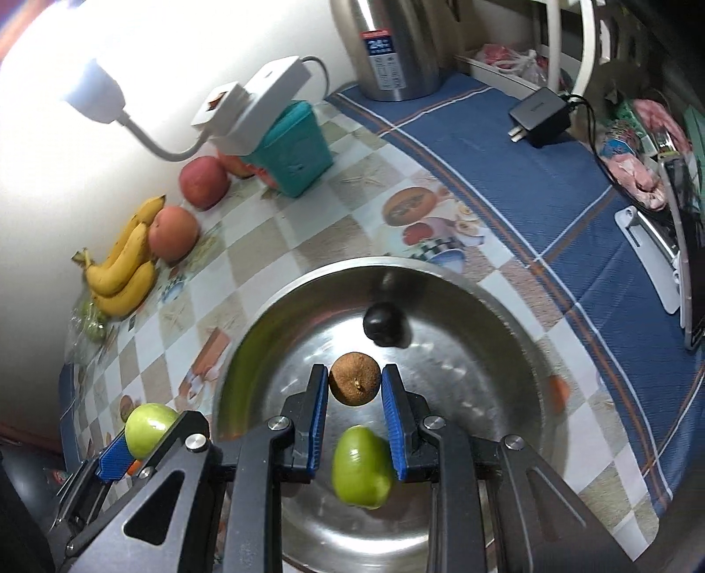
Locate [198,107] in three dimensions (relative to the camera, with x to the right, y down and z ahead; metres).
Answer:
(-0.227, -0.290, 0.274)

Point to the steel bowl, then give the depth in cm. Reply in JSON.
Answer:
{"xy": [470, 345], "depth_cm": 16.8}

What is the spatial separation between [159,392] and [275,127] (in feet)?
1.028

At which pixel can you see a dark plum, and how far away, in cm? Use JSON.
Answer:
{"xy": [382, 325], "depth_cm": 17.6}

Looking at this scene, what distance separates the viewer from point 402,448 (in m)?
0.070

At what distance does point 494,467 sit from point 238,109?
0.887 feet

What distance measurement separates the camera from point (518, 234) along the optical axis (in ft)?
0.610

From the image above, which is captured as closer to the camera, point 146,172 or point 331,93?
point 146,172

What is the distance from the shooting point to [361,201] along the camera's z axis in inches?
9.64

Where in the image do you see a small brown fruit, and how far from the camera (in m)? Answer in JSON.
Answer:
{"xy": [354, 384], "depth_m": 0.115}

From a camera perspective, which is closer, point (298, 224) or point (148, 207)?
point (298, 224)

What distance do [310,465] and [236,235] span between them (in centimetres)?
27.9

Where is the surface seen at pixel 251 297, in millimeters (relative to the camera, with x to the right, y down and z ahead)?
(-94, -5, 244)

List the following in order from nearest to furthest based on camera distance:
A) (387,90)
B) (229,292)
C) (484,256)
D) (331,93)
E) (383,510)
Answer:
1. (383,510)
2. (484,256)
3. (229,292)
4. (387,90)
5. (331,93)

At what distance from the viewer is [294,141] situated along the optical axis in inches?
8.72

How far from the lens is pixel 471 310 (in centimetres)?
15.8

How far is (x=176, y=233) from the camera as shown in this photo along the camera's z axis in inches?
10.89

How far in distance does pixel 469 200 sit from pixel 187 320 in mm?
314

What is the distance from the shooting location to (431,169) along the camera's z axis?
0.234 m

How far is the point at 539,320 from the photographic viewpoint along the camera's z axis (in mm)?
160
